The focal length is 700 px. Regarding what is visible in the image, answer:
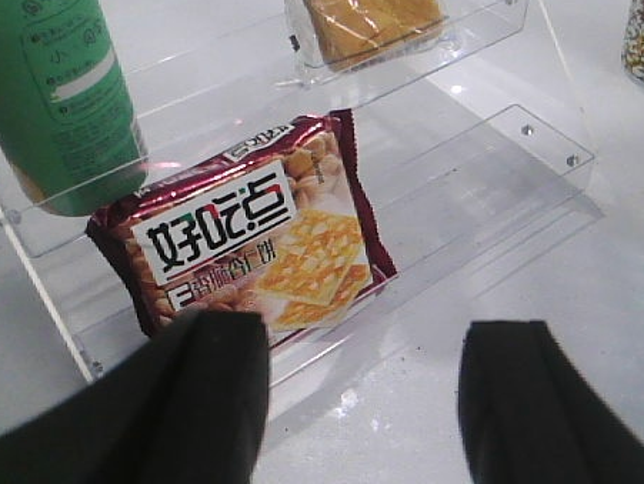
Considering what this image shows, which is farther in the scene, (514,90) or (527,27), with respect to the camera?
(527,27)

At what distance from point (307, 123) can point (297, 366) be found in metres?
0.145

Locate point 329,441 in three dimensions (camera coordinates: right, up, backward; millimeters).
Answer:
(4, -108, -387)

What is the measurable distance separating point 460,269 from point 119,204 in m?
0.223

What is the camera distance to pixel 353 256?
404 millimetres

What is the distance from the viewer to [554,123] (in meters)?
0.548

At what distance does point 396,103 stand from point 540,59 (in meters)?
0.143

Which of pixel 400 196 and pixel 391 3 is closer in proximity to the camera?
pixel 391 3

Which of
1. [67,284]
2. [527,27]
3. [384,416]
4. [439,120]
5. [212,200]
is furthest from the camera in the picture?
[527,27]

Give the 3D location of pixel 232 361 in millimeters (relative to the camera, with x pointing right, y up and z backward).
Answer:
(-13, -17, -102)

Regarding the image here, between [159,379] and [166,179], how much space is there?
27.1 cm

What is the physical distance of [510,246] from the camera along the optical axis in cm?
46.9

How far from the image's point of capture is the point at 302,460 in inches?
15.04

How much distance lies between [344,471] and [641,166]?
0.316 m

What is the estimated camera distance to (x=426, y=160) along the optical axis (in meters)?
0.531

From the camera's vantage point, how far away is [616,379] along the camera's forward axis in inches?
15.63

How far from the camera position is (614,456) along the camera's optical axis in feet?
0.262

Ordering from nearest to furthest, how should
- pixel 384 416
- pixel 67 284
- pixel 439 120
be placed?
pixel 384 416
pixel 67 284
pixel 439 120

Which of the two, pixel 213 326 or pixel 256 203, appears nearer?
pixel 213 326

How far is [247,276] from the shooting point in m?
0.371

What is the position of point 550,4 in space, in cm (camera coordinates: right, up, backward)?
(22.5, 23.3, -66.7)

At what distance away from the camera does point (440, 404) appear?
39.6cm

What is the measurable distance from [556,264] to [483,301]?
0.193ft
